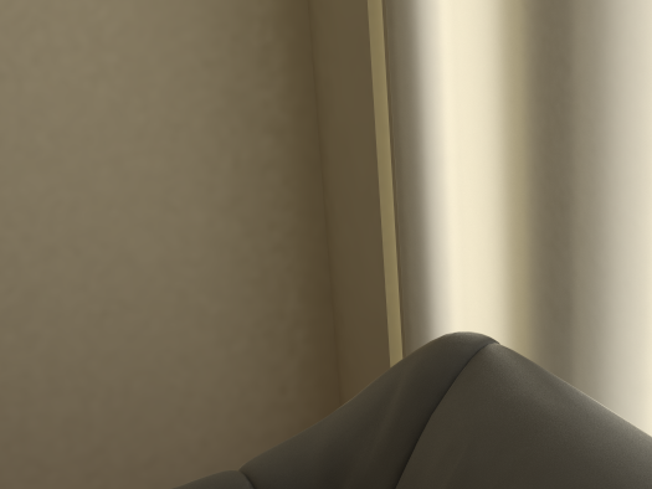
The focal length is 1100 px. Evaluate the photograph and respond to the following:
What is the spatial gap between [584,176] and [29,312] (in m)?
1.40

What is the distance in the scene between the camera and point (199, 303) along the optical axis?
258cm

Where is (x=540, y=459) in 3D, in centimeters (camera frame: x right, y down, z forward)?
(22, 22, 116)

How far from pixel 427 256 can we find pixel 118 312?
0.82 meters

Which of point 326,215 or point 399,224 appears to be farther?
point 326,215

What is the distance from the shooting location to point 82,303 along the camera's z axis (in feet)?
8.11

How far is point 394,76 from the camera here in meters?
2.02

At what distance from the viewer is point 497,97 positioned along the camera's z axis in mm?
1673

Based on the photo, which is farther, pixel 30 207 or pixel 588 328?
pixel 30 207

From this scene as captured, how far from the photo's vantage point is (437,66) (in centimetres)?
184

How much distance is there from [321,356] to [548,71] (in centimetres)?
136

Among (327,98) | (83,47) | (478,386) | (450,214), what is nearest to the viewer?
(478,386)

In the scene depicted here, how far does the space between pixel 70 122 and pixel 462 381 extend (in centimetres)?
127

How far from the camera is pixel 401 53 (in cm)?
197

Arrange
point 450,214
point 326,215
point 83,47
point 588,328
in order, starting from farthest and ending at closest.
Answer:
point 326,215, point 83,47, point 450,214, point 588,328

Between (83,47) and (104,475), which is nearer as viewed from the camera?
(83,47)

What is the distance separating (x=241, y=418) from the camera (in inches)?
107

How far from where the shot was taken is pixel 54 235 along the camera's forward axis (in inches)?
94.5

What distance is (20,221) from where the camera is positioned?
2.36m

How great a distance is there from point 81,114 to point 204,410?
2.60ft

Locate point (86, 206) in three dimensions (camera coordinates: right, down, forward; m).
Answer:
(-0.53, -0.08, 2.41)

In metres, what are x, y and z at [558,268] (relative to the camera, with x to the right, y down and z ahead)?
(0.33, 0.03, 1.61)

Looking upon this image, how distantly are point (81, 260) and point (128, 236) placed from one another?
12 centimetres
